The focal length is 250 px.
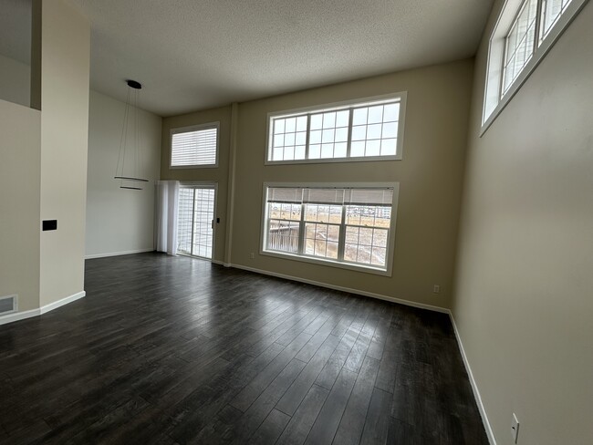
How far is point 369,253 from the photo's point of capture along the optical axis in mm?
4176

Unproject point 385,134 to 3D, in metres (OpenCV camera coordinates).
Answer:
(1.45, -1.43, 4.00)

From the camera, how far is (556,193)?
3.53 feet

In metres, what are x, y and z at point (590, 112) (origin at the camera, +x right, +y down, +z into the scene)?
(1.08, -0.40, 0.90)

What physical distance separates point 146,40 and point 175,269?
394 cm

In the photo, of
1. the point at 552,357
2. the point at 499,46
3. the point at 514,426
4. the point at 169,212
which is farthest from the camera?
the point at 169,212

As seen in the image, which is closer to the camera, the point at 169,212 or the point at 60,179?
the point at 60,179

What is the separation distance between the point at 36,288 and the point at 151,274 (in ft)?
6.31

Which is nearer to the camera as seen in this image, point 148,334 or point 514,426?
point 514,426

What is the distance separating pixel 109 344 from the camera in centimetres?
233

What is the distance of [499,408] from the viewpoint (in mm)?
1480

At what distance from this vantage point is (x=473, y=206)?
106 inches

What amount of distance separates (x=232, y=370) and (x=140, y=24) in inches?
165

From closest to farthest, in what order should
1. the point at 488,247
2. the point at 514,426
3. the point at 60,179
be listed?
1. the point at 514,426
2. the point at 488,247
3. the point at 60,179

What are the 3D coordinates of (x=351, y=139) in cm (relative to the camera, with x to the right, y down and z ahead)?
(96, -145, 427)

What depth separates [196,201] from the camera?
20.9 ft

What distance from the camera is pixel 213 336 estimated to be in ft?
8.50

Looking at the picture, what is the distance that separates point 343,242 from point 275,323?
6.50 feet

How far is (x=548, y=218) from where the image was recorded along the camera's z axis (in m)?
1.14

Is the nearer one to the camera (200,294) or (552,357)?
(552,357)

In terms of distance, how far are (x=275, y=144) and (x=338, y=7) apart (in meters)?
2.65

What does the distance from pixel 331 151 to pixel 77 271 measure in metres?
4.23

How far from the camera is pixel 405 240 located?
3.85 metres
